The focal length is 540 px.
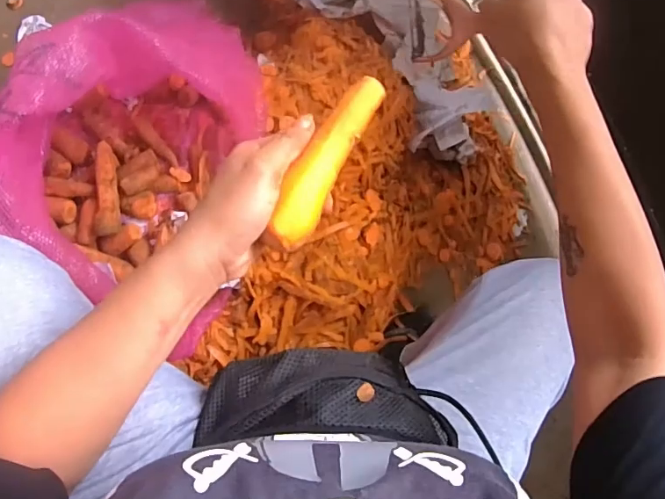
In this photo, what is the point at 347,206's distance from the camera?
34.42 inches

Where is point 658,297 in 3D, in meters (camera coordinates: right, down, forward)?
(0.219, 0.029, 0.310)

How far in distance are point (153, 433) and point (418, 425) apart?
20.9 cm

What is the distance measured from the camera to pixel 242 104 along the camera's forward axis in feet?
2.439

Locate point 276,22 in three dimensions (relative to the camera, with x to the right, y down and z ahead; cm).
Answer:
(-10.3, -46.3, 102.3)

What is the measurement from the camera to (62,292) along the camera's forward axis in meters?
0.372

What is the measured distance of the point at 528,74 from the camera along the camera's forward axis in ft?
1.175

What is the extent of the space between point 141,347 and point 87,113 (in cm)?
66.0

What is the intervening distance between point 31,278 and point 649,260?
432 mm

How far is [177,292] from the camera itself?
31.8 cm

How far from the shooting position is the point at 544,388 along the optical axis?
0.542 metres

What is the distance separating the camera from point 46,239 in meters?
0.584

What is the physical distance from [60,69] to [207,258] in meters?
0.396

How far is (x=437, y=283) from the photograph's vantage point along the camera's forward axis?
1071mm

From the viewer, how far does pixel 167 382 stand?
0.440 m

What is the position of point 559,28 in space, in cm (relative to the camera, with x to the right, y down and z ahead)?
(16.9, -16.0, 34.4)
